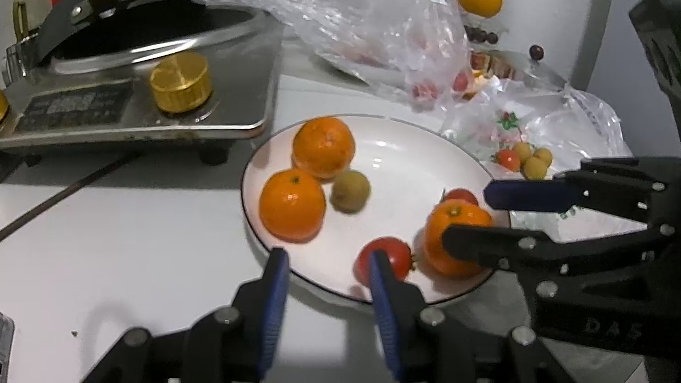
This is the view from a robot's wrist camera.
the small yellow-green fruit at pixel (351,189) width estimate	25 millimeters.
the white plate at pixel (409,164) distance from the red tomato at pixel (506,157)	108 millimeters.
